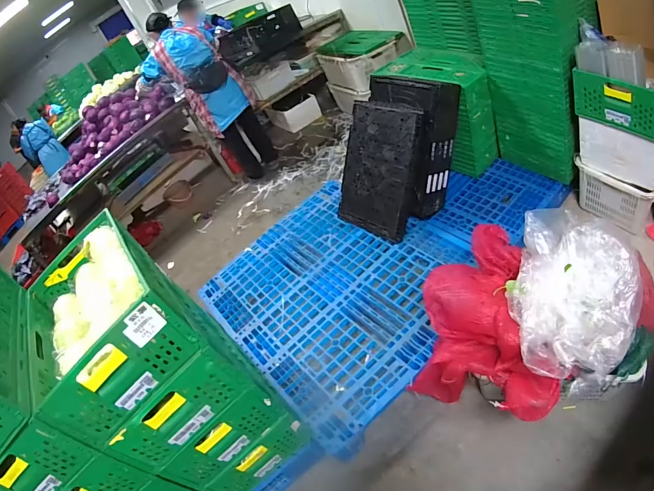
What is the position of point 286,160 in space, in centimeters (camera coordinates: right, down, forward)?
(-33.0, -70.1, 319.6)

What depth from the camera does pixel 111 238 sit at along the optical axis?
1057 millimetres

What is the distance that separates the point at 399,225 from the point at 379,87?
2.336 feet

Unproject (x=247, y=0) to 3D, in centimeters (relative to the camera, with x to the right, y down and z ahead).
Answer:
(-91.9, -293.9, 396.2)

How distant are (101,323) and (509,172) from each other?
215.2 cm

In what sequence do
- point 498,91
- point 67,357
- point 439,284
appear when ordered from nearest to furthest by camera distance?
point 67,357
point 439,284
point 498,91

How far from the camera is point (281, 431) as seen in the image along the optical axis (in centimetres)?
118.3

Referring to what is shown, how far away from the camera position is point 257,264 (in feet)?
6.94

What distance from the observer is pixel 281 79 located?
3.30 meters

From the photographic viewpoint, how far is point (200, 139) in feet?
9.58

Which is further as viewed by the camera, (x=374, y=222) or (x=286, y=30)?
(x=286, y=30)

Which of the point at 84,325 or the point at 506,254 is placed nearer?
the point at 84,325

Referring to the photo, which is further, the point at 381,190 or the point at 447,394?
the point at 381,190

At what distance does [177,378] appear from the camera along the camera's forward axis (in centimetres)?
84.0

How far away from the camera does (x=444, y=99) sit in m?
1.70

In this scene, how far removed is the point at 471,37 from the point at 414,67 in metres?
0.40

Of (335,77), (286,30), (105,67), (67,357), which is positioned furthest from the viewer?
(105,67)

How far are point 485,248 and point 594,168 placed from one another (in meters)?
1.08

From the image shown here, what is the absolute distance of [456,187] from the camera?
2069 millimetres

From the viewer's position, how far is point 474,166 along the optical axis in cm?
211.8

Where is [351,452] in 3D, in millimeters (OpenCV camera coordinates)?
(89, 751, 1296)

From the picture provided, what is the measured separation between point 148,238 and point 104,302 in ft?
7.64

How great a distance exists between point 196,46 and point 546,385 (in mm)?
2698
